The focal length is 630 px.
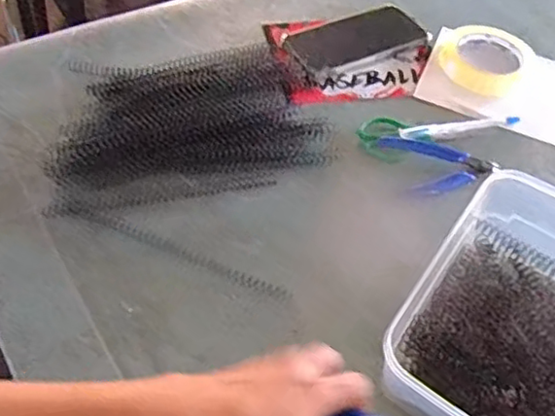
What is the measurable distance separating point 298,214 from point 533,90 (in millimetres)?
339

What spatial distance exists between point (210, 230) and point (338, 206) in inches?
4.93

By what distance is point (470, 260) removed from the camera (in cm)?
56.0

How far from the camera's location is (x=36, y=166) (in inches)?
22.60

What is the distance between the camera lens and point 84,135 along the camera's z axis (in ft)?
1.988

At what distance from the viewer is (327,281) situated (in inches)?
21.50

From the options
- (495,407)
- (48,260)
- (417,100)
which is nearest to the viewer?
(495,407)

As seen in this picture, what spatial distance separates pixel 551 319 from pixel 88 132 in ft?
1.457

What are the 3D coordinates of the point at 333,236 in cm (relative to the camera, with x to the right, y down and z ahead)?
(5.1, 2.6, 57.9)

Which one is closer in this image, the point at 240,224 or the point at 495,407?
the point at 495,407

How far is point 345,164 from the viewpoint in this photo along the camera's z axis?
63.4 cm

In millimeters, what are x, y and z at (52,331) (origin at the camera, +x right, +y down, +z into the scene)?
(-175, 96, 488)

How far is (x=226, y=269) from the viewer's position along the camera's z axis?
0.541 metres

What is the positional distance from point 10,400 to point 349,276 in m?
0.308

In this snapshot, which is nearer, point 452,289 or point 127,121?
point 452,289

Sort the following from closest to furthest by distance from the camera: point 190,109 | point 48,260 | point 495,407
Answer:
1. point 495,407
2. point 48,260
3. point 190,109

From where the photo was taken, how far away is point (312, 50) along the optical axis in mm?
755

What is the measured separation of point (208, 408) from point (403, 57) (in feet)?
1.750

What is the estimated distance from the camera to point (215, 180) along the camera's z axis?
0.598 metres

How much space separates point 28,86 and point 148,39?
0.147m

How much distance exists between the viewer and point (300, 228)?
58.0 centimetres

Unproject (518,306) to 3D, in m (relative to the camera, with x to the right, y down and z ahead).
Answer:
(0.194, 0.080, 0.518)

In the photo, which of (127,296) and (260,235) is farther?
(260,235)
